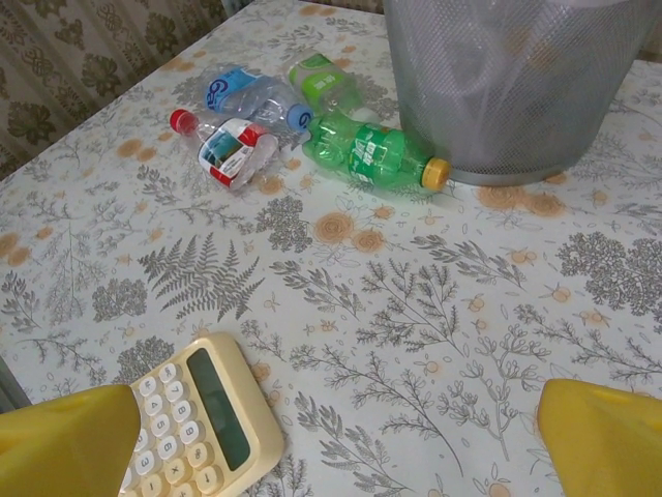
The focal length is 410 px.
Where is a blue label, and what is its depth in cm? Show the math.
Location: (235, 80)
Opposite edges: (206, 103), (244, 71)
Size in pixels = √((244 - 206)² + (103 - 71)²) = 50 px
Actual size ≈ 6.8 cm
Distance from the camera = focal length · actual size / size in pixels = 410 · 6.8 / 50 = 55.8 cm
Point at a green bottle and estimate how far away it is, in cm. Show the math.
Location: (375, 154)
Opposite edges: (368, 181), (386, 127)
Size in pixels = √((386 - 368)² + (181 - 127)²) = 57 px
Actual size ≈ 5.6 cm
Distance from the camera = focal length · actual size / size in pixels = 410 · 5.6 / 57 = 40.3 cm
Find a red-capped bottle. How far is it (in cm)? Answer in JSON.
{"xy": [233, 149], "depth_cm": 47.0}
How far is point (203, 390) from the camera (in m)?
0.325
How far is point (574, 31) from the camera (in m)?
0.274
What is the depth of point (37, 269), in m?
0.475
